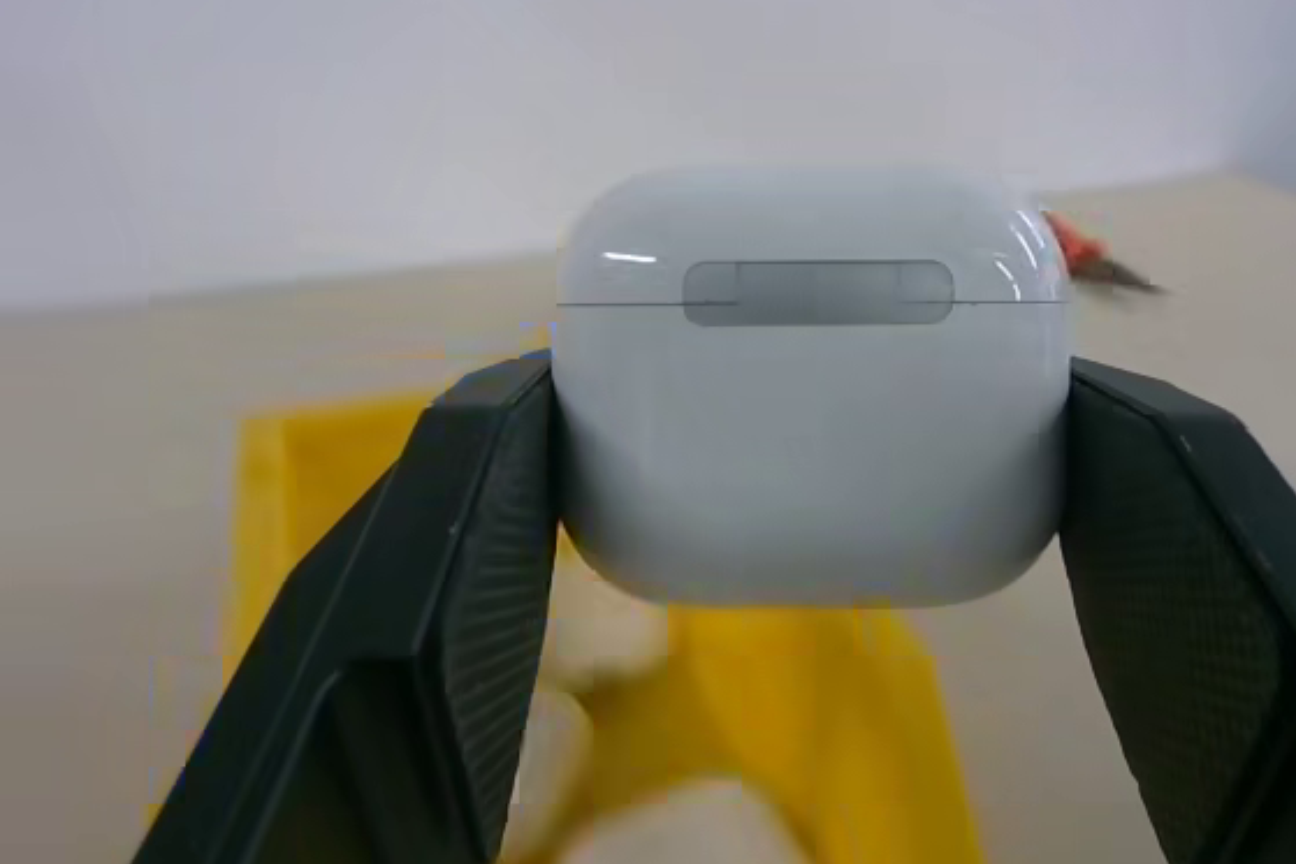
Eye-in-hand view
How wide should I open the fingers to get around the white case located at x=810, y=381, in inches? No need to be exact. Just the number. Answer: 2
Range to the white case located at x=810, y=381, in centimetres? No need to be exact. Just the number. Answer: 9
